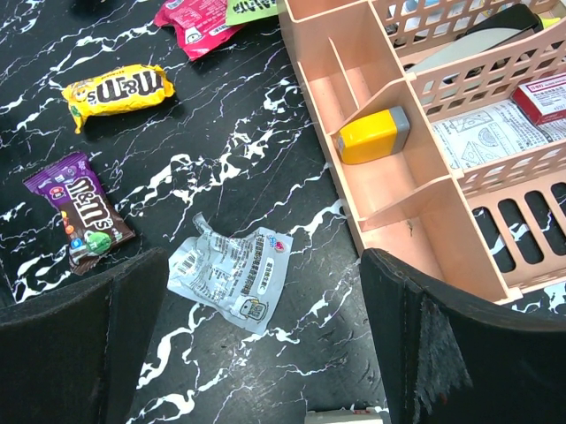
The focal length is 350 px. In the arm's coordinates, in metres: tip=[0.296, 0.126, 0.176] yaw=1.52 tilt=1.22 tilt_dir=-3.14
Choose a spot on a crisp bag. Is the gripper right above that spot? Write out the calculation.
Crisp bag: at (234, 276)
Where the gripper would land: (295, 295)
Offset right in the picture ≈ -0.047 m
Offset up in the picture ≈ 0.013 m
Picture right, in the arm's axes = (cos(yaw), sin(yaw)) = (cos(1.52), sin(1.52)) = (0.051, 0.999)
Picture up, in the arm's axes = (-sin(yaw), cos(yaw)) = (-0.999, 0.051)
Move = offset right × picture right + offset up × picture up = -0.047 × (0.051, 0.999) + 0.013 × (-0.999, 0.051) = (-0.015, -0.046) m
New position = tip + move = (0.296, 0.126) + (-0.015, -0.046) = (0.281, 0.080) m
Length of the move = √((-0.015)² + (-0.046)²) = 0.048 m
Lined up (within 0.02 m)? 0.048 ≥ 0.02, so no
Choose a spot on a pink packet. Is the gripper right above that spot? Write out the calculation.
Pink packet: at (197, 21)
Where the gripper would land: (295, 295)
Offset right in the picture ≈ -0.102 m
Offset up in the picture ≈ 0.300 m
Picture right, in the arm's axes = (cos(yaw), sin(yaw)) = (cos(1.52), sin(1.52)) = (0.051, 0.999)
Picture up, in the arm's axes = (-sin(yaw), cos(yaw)) = (-0.999, 0.051)
Move = offset right × picture right + offset up × picture up = -0.102 × (0.051, 0.999) + 0.300 × (-0.999, 0.051) = (-0.305, -0.087) m
New position = tip + move = (0.296, 0.126) + (-0.305, -0.087) = (-0.009, 0.039) m
Length of the move = √((-0.305)² + (-0.087)²) = 0.317 m
Lined up (within 0.02 m)? 0.317 ≥ 0.02, so no
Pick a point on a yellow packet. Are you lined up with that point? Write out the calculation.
Yellow packet: at (134, 87)
Where the gripper would land: (295, 295)
Offset right in the picture ≈ -0.161 m
Offset up in the picture ≈ 0.211 m
Picture right, in the arm's axes = (cos(yaw), sin(yaw)) = (cos(1.52), sin(1.52)) = (0.051, 0.999)
Picture up, in the arm's axes = (-sin(yaw), cos(yaw)) = (-0.999, 0.051)
Move = offset right × picture right + offset up × picture up = -0.161 × (0.051, 0.999) + 0.211 × (-0.999, 0.051) = (-0.219, -0.150) m
New position = tip + move = (0.296, 0.126) + (-0.219, -0.150) = (0.077, -0.024) m
Length of the move = √((-0.219)² + (-0.150)²) = 0.265 m
Lined up (within 0.02 m)? 0.265 ≥ 0.02, so no
